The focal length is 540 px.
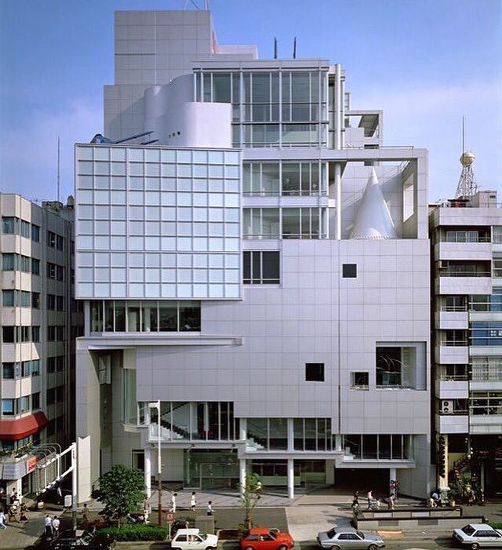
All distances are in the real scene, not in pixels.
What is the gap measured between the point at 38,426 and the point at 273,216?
2055 centimetres

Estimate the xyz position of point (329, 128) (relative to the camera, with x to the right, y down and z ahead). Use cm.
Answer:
(555, -1033, 3816)

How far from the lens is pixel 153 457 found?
3641 cm

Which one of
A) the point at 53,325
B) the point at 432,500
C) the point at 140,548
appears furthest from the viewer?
the point at 53,325

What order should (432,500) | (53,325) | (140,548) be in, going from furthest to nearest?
(53,325), (432,500), (140,548)

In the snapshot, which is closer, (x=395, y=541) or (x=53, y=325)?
(x=395, y=541)

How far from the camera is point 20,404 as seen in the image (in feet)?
111

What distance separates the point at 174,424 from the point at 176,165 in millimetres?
16754

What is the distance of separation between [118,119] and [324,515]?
101 ft

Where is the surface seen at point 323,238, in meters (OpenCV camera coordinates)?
(4.70, -2.34, 35.12)

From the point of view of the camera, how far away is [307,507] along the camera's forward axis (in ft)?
108

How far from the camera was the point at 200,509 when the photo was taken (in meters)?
32.4

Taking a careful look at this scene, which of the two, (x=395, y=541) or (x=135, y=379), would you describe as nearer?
(x=395, y=541)

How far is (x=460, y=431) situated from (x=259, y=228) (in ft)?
59.3

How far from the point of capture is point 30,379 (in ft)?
116

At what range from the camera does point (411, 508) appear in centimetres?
3039

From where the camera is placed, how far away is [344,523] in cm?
3011

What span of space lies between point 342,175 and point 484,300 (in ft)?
41.5

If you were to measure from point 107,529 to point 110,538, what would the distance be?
123 cm

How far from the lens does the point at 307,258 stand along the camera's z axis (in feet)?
114

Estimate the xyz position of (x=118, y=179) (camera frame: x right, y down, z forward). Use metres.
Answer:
(-8.37, -6.06, 34.31)

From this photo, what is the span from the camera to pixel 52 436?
127 feet

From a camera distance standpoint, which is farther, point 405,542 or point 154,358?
point 154,358
